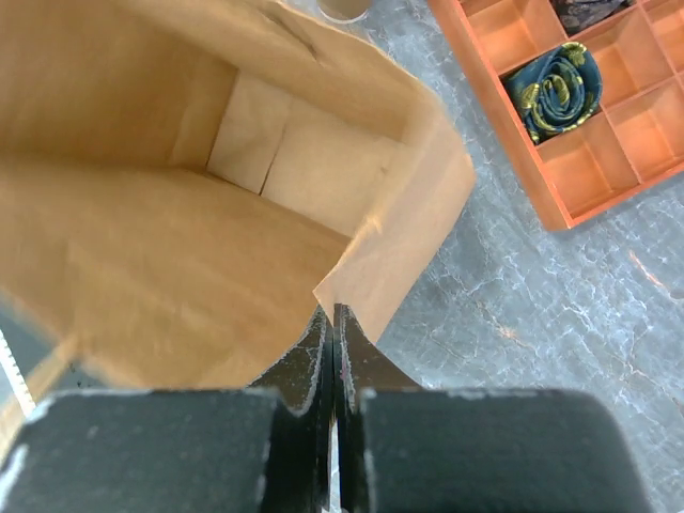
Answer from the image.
| the spot at pixel column 257, row 401 compared to the spot at pixel column 559, row 33, nearer | the spot at pixel column 257, row 401 |
| camera depth of the spot at pixel column 630, row 82 | 47.0cm |
| the spot at pixel column 559, row 33 ↔ the spot at pixel column 490, row 100 distance | 9.3cm |
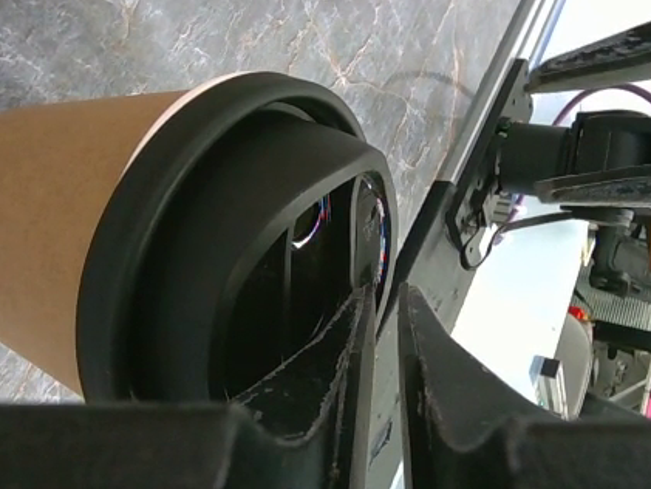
| the spot at pixel column 603, row 279 compared to the spot at pixel column 73, row 61, nearer | the spot at pixel column 73, row 61 |
| camera depth of the spot at pixel column 534, row 382 | 87.0cm |
| the spot at pixel column 92, row 178 ↔ the spot at pixel column 534, row 382 distance | 85.9cm |
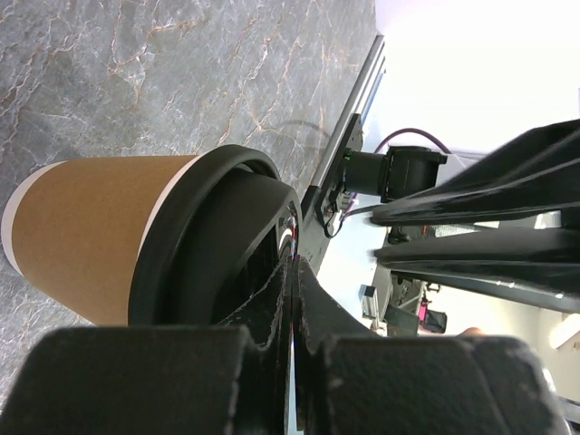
| the spot at pixel column 66, row 149 compared to the spot at pixel column 144, row 221, nearer | the spot at pixel column 144, row 221 |
| camera depth of the spot at pixel column 422, row 23 | 62.3cm |
| the spot at pixel column 207, row 260 ↔ the spot at pixel column 488, row 24 distance | 68.7cm |
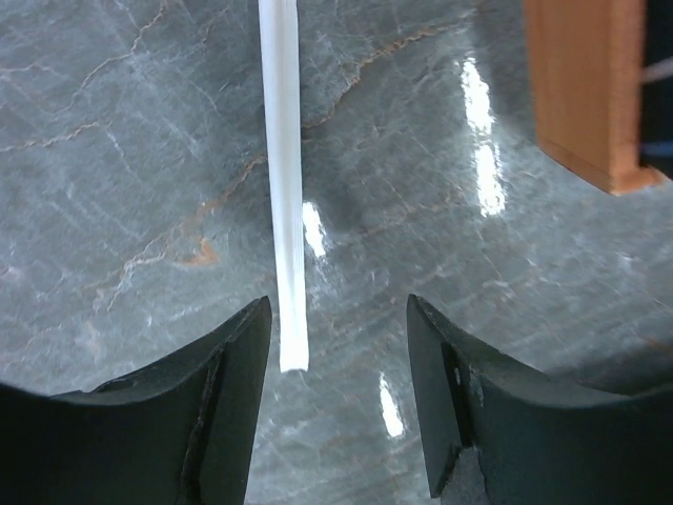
| the spot at pixel column 578, row 415 compared to the spot at pixel column 512, row 311, nearer | the spot at pixel column 578, row 415 |
| camera depth of the spot at pixel column 555, row 486 | 5.2cm |
| the spot at pixel column 555, row 486 ↔ the spot at pixel column 578, row 415 distance | 1.5cm |
